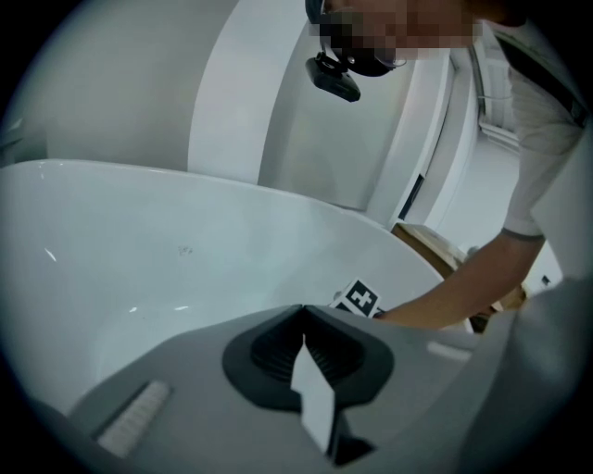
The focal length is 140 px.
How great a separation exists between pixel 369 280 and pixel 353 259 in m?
0.086

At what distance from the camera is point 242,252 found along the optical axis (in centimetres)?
41.9

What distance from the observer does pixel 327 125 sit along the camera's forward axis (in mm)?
527

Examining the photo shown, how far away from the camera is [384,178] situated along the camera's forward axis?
2.738 ft

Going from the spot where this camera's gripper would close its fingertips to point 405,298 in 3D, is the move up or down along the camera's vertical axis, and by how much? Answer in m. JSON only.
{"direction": "down", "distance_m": 0.107}

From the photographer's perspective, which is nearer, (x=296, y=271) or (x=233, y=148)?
(x=233, y=148)

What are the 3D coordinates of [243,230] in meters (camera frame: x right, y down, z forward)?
(-0.165, -0.019, 0.395)

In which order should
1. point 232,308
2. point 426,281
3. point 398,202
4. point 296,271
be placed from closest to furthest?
point 426,281 < point 232,308 < point 296,271 < point 398,202

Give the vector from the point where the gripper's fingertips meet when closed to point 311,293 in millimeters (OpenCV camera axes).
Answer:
(44, 179, 439)

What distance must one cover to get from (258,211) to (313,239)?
0.216 metres

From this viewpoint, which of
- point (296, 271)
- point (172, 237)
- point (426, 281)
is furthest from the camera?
point (296, 271)

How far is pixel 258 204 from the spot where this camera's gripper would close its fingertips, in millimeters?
336

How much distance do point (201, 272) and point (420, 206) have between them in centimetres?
197.4

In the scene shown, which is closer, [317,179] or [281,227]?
[281,227]

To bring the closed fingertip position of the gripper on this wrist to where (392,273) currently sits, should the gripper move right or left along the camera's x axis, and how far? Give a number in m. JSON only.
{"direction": "right", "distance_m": 0.266}

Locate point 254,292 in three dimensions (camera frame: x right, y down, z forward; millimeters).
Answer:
(-164, 205, 480)

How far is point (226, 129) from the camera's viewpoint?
0.919ft

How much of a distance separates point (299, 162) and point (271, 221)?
1.140ft

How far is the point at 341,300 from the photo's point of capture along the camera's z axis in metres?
0.194

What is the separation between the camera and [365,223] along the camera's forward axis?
17.98 inches

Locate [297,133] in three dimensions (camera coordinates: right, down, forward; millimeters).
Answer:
(-5, -431, 507)

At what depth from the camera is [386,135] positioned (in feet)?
2.211

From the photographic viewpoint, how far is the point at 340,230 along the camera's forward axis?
482 mm

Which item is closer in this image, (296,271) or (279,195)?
(279,195)

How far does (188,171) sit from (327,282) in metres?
0.578

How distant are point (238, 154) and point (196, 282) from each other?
40.8 centimetres

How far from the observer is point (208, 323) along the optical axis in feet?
1.166
